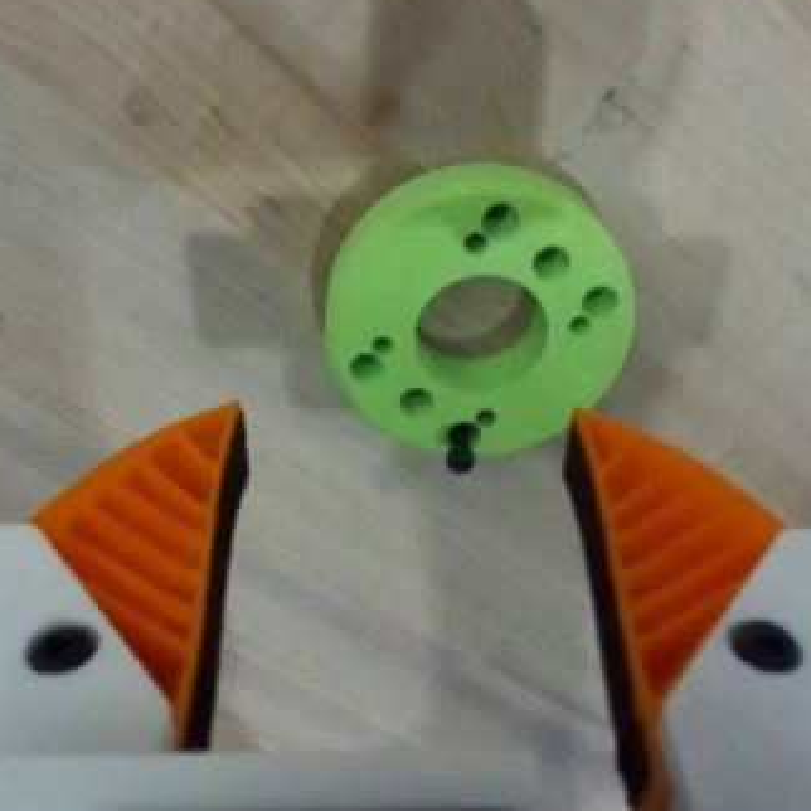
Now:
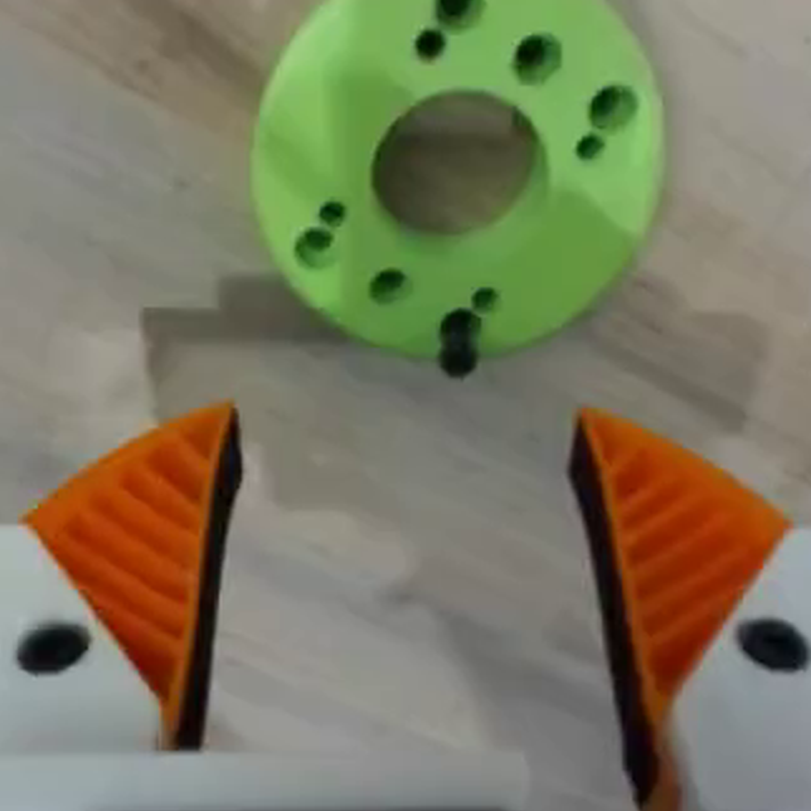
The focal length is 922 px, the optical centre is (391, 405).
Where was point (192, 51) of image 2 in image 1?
[291, 206]
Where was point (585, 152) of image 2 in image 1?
[575, 327]
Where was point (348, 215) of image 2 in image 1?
[394, 347]
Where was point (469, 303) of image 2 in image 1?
[473, 418]
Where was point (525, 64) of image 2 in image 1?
[541, 264]
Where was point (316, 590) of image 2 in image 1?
[308, 604]
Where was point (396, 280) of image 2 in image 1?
[421, 397]
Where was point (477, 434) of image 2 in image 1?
[457, 502]
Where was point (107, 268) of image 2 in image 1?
[191, 347]
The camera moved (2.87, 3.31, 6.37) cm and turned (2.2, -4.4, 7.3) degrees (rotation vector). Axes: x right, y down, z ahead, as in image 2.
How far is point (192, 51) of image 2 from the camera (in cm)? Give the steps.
In image 1: (291, 206)
Lens distortion: small
Corrected for the turn = (291, 206) rotated by (-2.2, 4.4, -7.3) degrees = (341, 253)
Shift in y = 253 − 51 = 202 px
Pixels from centre = 253 − 405 = -152 px
Depth = (focal length × move down − pixels from centre × move ahead) / shift = (922 × 3.31 − (-152) × 6.37) / 202 = (3051.82 − (-968.24)) / 202 = 4020.06 / 202 = 19.9 cm
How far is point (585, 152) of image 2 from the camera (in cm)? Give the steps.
In image 1: (575, 327)
Lens distortion: small
Corrected for the turn = (575, 327) rotated by (-2.2, 4.4, -7.3) degrees = (640, 334)
Shift in y = 334 − 152 = 182 px
Pixels from centre = 334 − 405 = -71 px
Depth = (focal length × move down − pixels from centre × move ahead) / shift = (922 × 3.31 − (-71) × 6.37) / 182 = (3051.82 − (-452.27)) / 182 = 3504.09 / 182 = 19.3 cm
